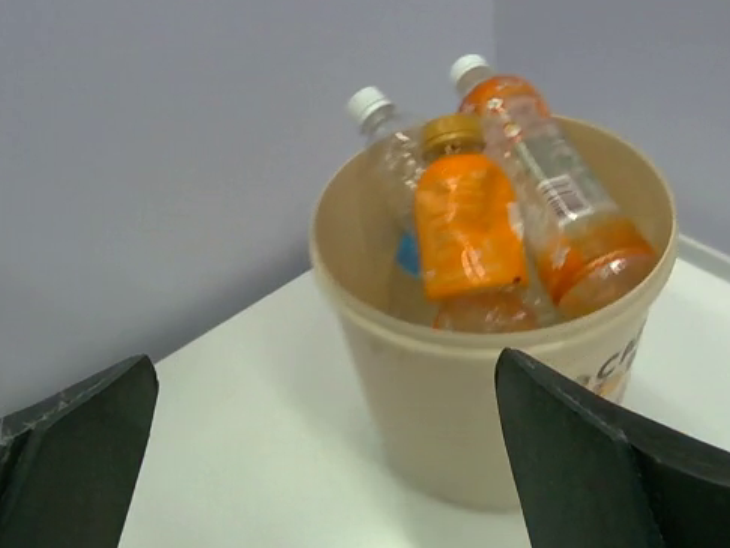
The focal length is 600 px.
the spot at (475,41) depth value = 0.758 m
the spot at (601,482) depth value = 0.089 m
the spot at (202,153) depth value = 0.622 m
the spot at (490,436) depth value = 0.391 m
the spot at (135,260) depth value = 0.637 m
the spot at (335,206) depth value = 0.448 m
